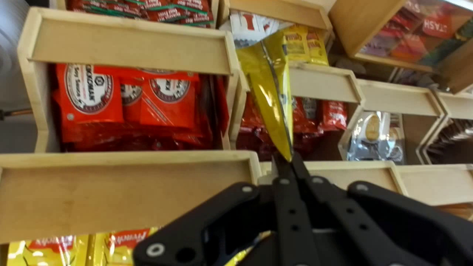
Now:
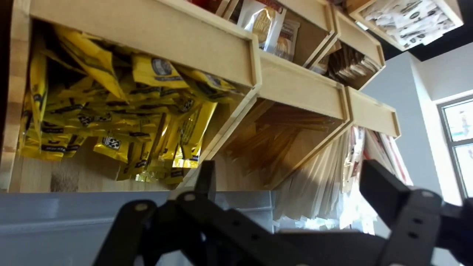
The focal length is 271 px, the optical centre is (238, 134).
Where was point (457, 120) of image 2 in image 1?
out of view
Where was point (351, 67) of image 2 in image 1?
[467, 131]
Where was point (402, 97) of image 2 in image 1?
out of view
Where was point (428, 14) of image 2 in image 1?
out of view
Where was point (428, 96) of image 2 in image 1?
out of view
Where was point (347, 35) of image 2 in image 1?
[458, 111]
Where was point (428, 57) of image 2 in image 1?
out of view
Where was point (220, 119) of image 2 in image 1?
hidden
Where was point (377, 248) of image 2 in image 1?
on the gripper
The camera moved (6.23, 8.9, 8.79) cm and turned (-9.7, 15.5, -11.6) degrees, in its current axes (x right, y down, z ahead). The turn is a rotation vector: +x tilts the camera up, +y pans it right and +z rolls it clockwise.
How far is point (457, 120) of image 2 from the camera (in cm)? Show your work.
In image 1: out of view, so can't triangulate
Depth ≈ 207.0 cm
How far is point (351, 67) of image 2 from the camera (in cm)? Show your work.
In image 1: (467, 131)
Lens distortion: small
Without the rotation = (467, 131) rotated by (9.7, -15.5, 11.6) degrees = (364, 121)
Shift in y = 121 - 67 = 54 px
Pixels from centre = 121 - 134 = -13 px
Depth = (focal length · move down - pixels from centre · move ahead) / shift = (271 · 8.9 - (-13) · 8.79) / 54 = (2411.9 - (-114.27)) / 54 = 2526.17 / 54 = 46.8 cm
